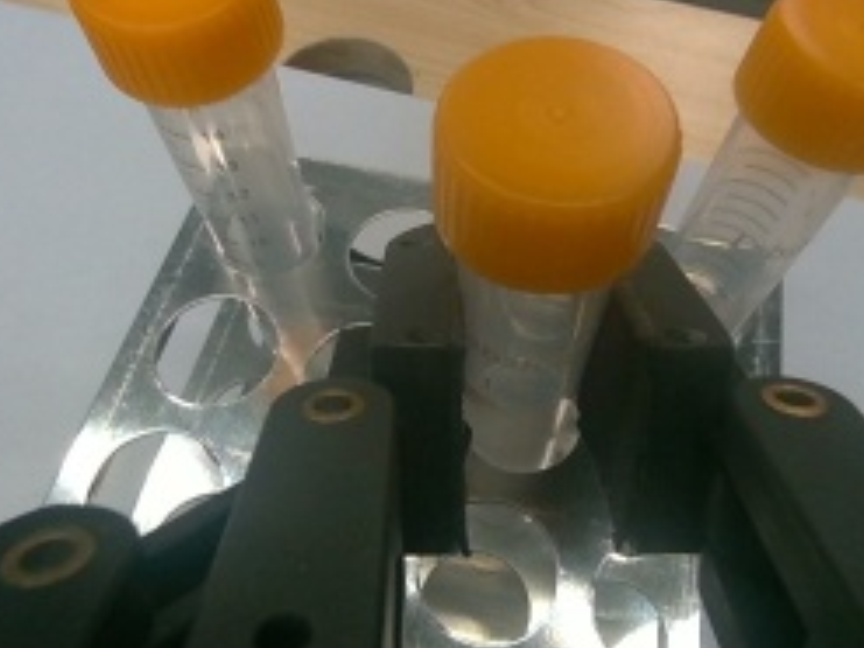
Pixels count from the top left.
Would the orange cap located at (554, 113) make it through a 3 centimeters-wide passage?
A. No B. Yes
B
